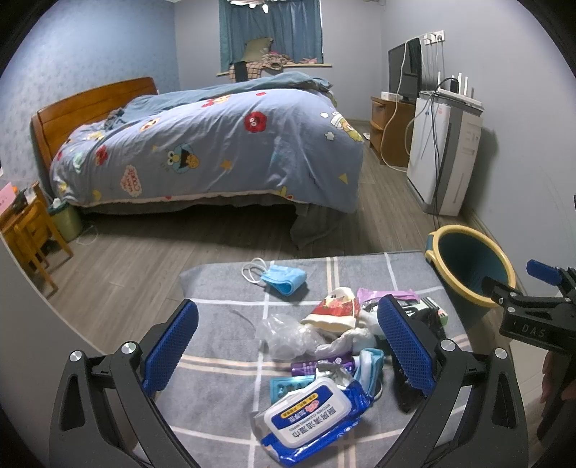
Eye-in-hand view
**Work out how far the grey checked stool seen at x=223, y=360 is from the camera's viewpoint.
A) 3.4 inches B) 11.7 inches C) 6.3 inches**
B

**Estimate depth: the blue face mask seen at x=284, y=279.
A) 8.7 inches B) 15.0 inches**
B

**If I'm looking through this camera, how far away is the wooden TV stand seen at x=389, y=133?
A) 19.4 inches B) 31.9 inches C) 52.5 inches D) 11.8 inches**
C

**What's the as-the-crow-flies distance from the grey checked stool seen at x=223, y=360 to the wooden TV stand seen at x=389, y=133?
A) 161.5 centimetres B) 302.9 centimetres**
A

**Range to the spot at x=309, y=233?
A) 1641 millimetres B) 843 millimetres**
B

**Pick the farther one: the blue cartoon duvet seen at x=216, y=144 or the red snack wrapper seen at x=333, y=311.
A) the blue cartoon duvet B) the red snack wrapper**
A

